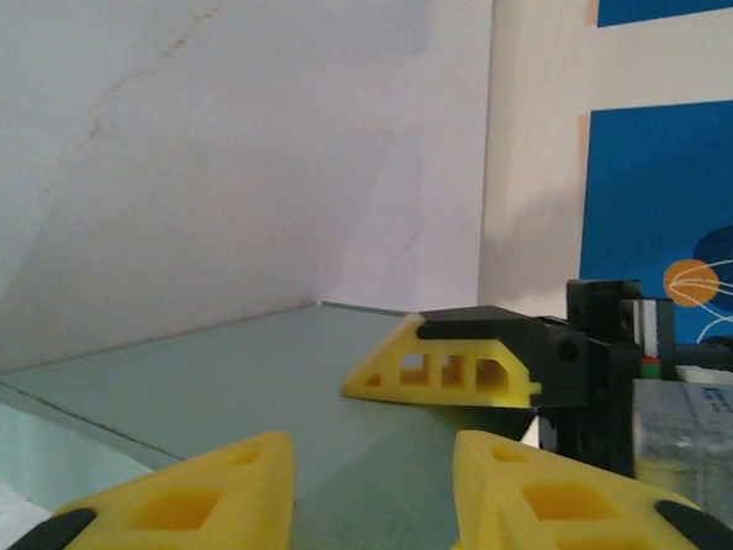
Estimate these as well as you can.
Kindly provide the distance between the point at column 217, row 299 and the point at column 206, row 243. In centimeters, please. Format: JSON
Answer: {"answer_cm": 3.0}
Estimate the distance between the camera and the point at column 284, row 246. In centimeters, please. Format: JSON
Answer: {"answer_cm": 29.9}
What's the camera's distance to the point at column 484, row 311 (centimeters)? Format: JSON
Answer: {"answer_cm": 15.6}
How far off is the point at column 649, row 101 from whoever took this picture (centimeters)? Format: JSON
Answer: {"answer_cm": 63.1}
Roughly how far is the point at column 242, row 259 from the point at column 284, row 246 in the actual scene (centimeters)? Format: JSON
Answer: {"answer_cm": 3.7}
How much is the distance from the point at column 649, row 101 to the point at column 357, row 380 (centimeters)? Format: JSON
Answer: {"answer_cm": 65.6}
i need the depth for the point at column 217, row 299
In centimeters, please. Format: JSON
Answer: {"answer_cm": 25.4}
